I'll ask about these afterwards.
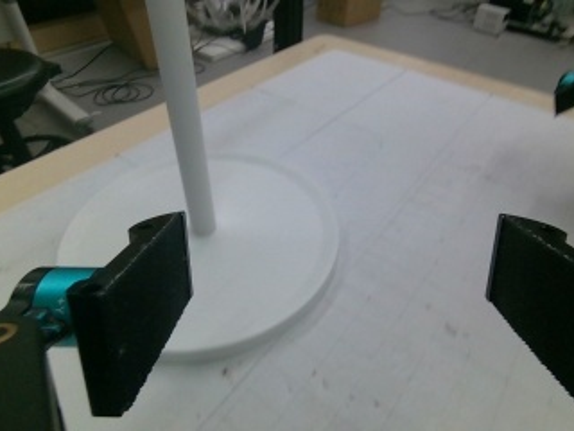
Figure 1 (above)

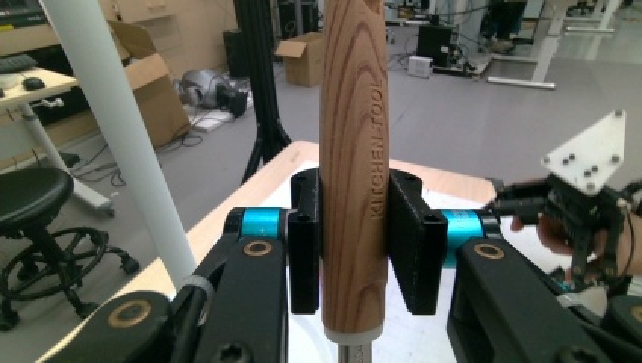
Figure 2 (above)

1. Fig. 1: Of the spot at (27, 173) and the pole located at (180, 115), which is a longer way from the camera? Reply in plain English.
That would be the spot at (27, 173).
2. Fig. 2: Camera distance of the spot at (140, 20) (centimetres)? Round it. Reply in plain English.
Estimated at 237 cm.
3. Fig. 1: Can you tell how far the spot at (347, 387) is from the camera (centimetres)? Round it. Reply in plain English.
Depth: 22 cm.
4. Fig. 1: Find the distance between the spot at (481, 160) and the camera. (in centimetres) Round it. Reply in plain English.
About 40 cm.
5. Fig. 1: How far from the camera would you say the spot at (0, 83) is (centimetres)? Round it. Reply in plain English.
The camera is 98 cm from the spot at (0, 83).
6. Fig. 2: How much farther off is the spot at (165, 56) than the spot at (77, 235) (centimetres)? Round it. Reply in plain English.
Estimated 140 cm.
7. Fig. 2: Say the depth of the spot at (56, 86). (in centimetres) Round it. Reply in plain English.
The spot at (56, 86) sits about 121 cm away.
